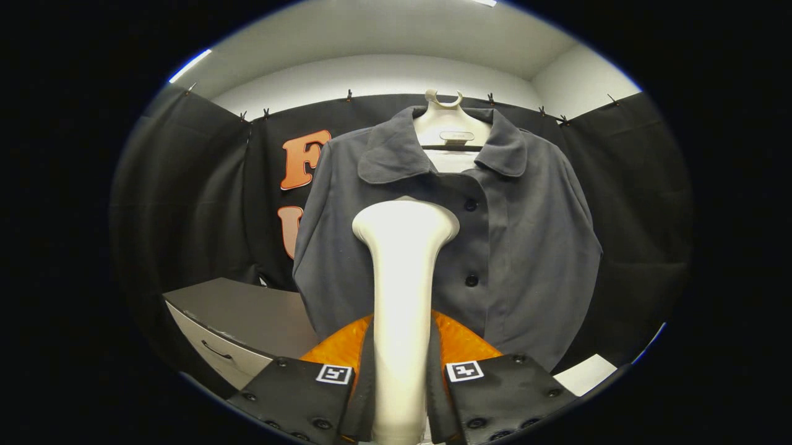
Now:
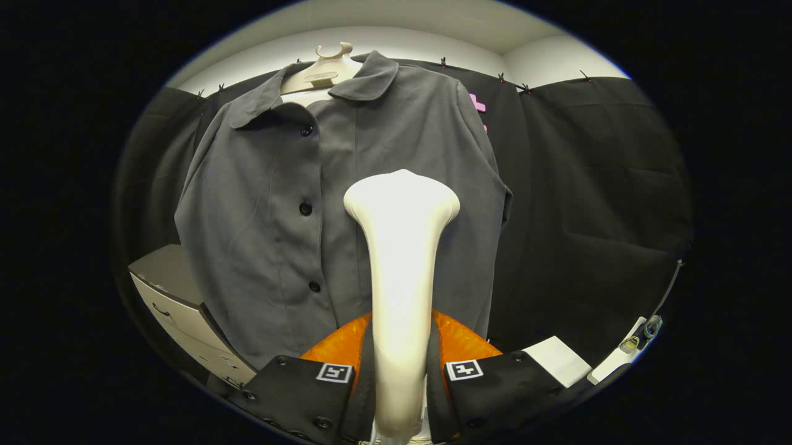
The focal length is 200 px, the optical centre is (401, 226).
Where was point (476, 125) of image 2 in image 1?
[580, 195]
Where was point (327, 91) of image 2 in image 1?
[470, 158]
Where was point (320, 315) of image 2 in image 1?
hidden
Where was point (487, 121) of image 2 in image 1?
hidden
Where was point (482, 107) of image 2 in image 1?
hidden
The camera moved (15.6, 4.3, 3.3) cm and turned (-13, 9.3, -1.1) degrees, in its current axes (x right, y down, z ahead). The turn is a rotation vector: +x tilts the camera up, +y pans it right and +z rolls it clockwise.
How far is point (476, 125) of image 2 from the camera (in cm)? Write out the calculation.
Match in image 1: (580, 195)
Lens distortion: too large to triangulate
Estimated depth ~ 20.6 cm
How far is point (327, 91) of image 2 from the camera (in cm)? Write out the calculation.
Match in image 1: (470, 158)
Lens distortion: too large to triangulate
Estimated depth ~ 18.4 cm
